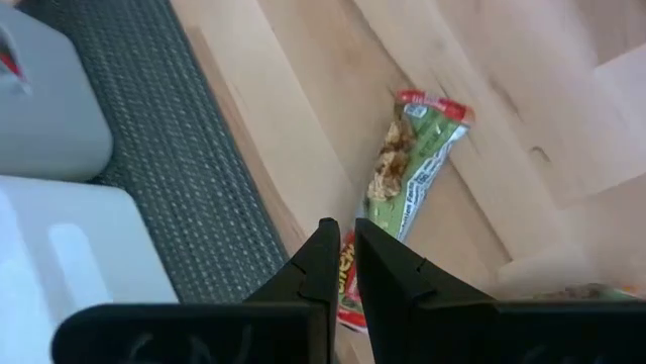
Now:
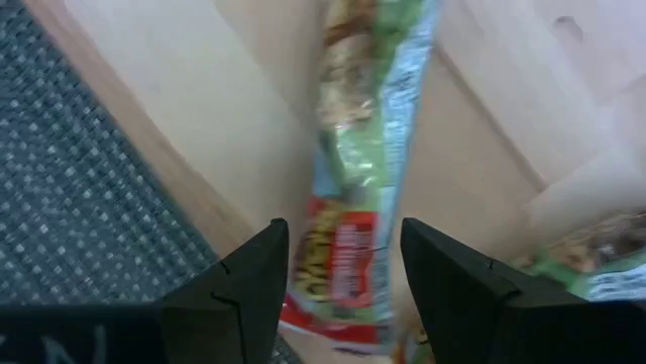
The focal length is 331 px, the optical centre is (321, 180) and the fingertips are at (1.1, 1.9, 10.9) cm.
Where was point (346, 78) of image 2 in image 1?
[389, 172]
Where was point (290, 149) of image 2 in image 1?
[346, 206]
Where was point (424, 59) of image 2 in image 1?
[437, 169]
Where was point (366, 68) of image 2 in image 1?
[402, 170]
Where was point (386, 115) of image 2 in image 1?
[406, 196]
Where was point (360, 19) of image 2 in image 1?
[405, 143]
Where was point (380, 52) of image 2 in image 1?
[412, 162]
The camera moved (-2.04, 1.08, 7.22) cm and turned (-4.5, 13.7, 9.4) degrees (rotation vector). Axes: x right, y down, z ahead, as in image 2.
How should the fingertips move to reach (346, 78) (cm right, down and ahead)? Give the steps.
Match in image 1: (389, 172)
Lens distortion: small
With the camera's turn undone = (389, 172) rotated by (4.5, -13.7, -9.4) degrees = (305, 142)
Parallax in y = 142 - 78 = 64 px
Pixels from centre = 142 - 180 = -38 px
Depth = (focal length × move down - pixels from centre × move ahead) / parallax = (331 × 1.08 - (-38) × 7.22) / 64 = (357.48 - (-274.36)) / 64 = 631.84 / 64 = 9.9 cm
Right of the camera = (x - centre x) × depth / focal length = (346 - 321) × 9.9 / 331 = 0.7 cm
Down from the camera = (y - centre y) × depth / focal length = (78 - 180) × 9.9 / 331 = -3.1 cm
From the fingertips = (right, down, depth) - fingertips = (0.7, -3.1, 9.9) - (1.1, 1.9, 10.9) = (-0.4, -5.0, -1.0) cm
Between the fingers? no
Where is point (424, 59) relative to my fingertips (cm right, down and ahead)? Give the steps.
Match in image 1: (437, 169)
Lens distortion: small
With the camera's turn undone = (437, 169) rotated by (4.5, -13.7, -9.4) degrees = (349, 132)
Parallax in x = 349 - 424 = -75 px
Pixels from centre = 349 - 321 = 28 px
Depth = (focal length × move right - pixels from centre × move ahead) / parallax = (331 × (-2.04) - 28 × 7.22) / (-75) = (-675.24 - 202.16) / (-75) = -877.4 / (-75) = 11.7 cm
Right of the camera = (x - centre x) × depth / focal length = (424 - 321) × 11.7 / 331 = 3.6 cm
Down from the camera = (y - centre y) × depth / focal length = (59 - 180) × 11.7 / 331 = -4.3 cm
From the fingertips = (right, down, depth) - fingertips = (3.6, -4.3, 11.7) - (1.1, 1.9, 10.9) = (2.5, -6.2, 0.8) cm
Between the fingers? no
